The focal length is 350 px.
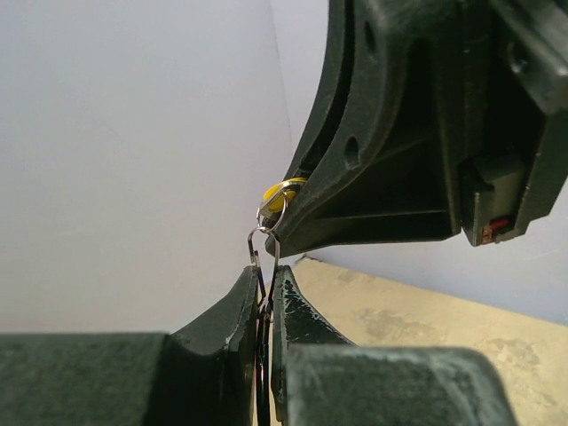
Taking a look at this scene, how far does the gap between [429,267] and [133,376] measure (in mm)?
791

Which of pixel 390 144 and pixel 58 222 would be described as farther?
pixel 58 222

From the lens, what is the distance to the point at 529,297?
2.069ft

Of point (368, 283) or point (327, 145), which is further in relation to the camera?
point (368, 283)

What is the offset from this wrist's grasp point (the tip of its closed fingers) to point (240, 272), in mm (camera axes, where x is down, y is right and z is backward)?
(109, -106, -665)

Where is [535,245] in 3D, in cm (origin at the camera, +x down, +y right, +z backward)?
(5.1, 43.2, -59.6)

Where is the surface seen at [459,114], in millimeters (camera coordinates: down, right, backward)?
(-22, 38, -76)

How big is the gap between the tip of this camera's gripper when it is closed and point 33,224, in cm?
51.7

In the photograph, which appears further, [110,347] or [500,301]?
[500,301]

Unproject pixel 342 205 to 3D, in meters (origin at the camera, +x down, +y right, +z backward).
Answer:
(-0.004, 0.020, -0.131)

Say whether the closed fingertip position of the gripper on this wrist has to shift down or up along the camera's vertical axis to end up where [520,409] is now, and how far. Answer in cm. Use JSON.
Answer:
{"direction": "down", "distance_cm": 23.2}

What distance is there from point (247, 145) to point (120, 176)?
0.954ft

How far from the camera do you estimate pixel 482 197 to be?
95mm

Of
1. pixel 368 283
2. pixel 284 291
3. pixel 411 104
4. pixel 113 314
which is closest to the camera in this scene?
pixel 411 104

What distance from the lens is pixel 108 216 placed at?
58.4cm

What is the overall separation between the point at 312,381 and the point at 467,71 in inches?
2.48

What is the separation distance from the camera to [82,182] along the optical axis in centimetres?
54.9

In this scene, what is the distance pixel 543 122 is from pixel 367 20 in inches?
1.66

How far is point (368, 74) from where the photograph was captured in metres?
0.079

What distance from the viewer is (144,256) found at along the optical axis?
0.637 meters

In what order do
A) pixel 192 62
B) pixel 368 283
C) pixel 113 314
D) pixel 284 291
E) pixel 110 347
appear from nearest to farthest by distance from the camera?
1. pixel 110 347
2. pixel 284 291
3. pixel 113 314
4. pixel 192 62
5. pixel 368 283

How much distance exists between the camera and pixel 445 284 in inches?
28.87

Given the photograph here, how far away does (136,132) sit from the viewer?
601 mm

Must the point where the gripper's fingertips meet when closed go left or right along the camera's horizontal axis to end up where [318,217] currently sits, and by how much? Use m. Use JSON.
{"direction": "right", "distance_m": 0.020}

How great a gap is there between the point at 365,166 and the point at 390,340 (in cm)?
58.3

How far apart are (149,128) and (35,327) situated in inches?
14.47

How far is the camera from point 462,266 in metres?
0.696
